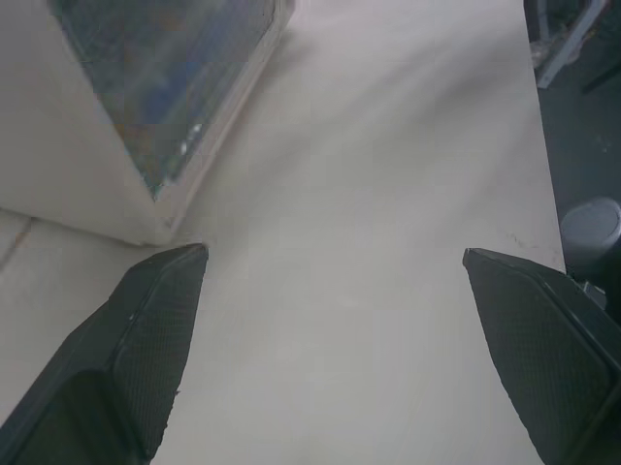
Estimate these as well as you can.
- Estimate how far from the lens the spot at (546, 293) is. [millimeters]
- ~71 mm.
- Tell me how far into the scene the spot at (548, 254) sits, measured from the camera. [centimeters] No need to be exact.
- ~29 cm.
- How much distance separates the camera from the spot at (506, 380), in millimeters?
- ~82 mm.
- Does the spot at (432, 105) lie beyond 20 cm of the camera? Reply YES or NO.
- YES.
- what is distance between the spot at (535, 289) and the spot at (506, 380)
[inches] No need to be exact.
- ~1 in.
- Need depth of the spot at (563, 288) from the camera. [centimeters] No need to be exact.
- ~7 cm.
